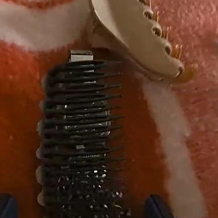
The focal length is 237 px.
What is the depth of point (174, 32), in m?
0.157
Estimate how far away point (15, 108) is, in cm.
13.5
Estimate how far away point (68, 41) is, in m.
0.162
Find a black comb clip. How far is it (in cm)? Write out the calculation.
Position in the image: (84, 177)
Endpoints: (40, 190), (122, 176)
Span in pixels = √((122 − 40)² + (190 − 176)²) = 83 px
Real span ≈ 4.4 cm
Depth = focal length × real span ÷ span in pixels = 237 × 4.4 ÷ 83 = 12.6 cm
